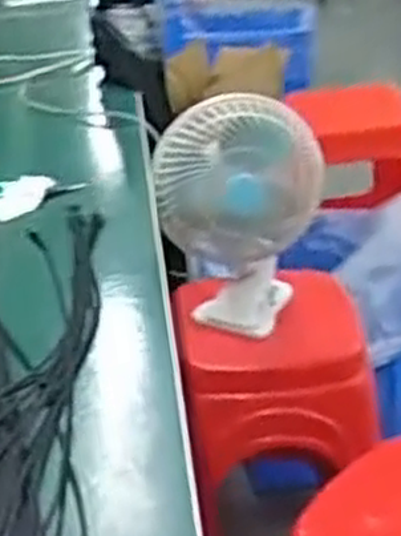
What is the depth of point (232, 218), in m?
1.242
